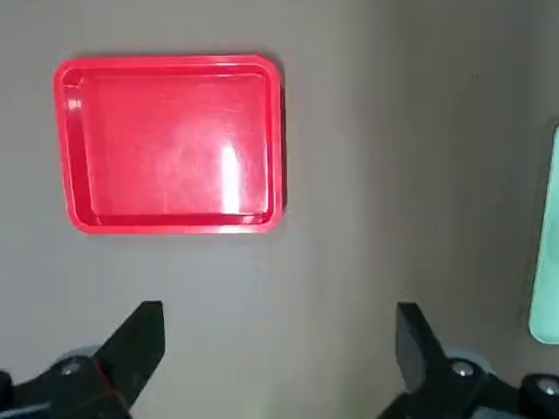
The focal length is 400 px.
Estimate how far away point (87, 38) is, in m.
0.594
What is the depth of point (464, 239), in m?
0.641
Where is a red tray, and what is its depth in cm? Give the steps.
Pixel: (172, 146)
Edges: (60, 147), (282, 143)
Size in pixels = √((282 − 60)² + (147 − 143)²) = 222 px
True size ≈ 33.8 cm
Depth = focal length × true size / size in pixels = 400 × 33.8 / 222 = 60.9 cm
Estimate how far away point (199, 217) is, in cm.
63.0
